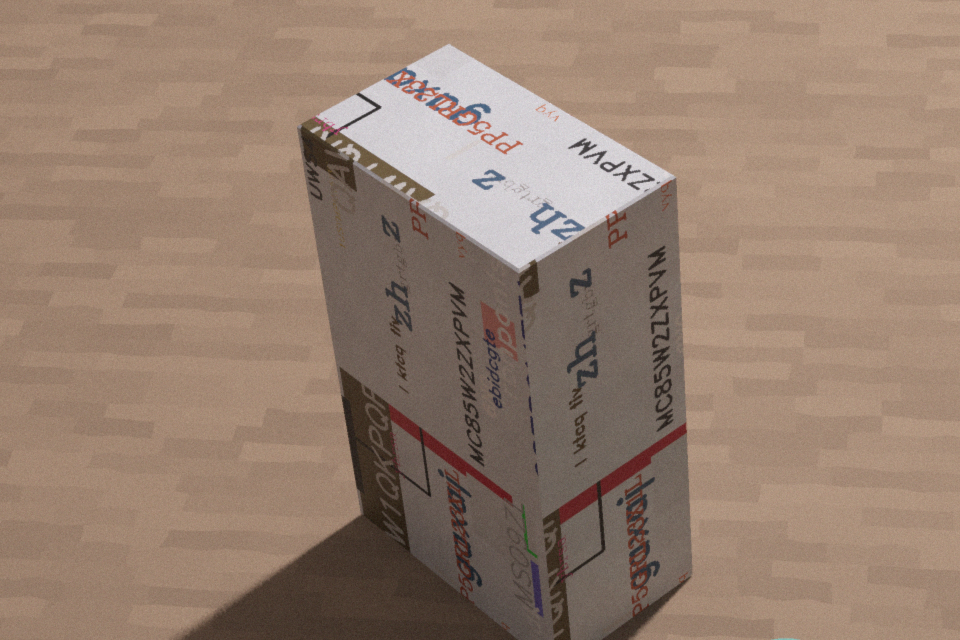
[request] So how far is the box near <506, 343> from the spot at <203, 174>?
[reply] 34.3 cm
[request] What's the spatial distance between the spot at <135, 550> and the spot at <425, 442>?
[reply] 13.0 cm
[request] i need the depth for the box near <506, 343>
[reply] 69.4 cm
